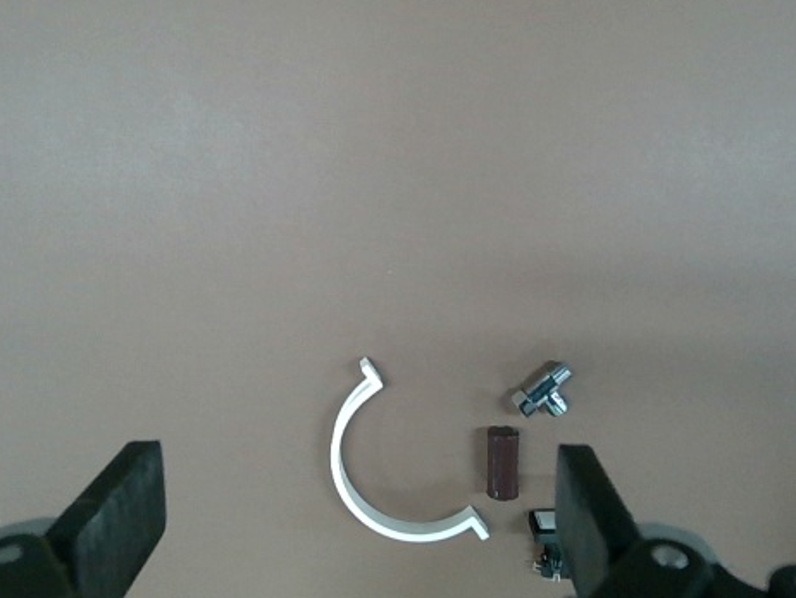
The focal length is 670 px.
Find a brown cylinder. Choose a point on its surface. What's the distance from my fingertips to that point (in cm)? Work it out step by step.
Where the fingertips would meet: at (359, 482), depth ~ 16.4 cm
Brown cylinder: at (502, 436), depth ~ 61.0 cm
Forward = object depth - fingertip depth = 61.0 - 16.4 = 44.6 cm
Right of the fingertips ~ 10.2 cm
Down from the fingertips ~ 12.7 cm
Distance = sqrt(forward**2 + right**2 + down**2) = sqrt(44.6**2 + 10.2**2 + 12.7**2) = 47.5 cm
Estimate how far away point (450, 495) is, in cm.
63.4
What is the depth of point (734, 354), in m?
0.637
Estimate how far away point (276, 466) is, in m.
0.628
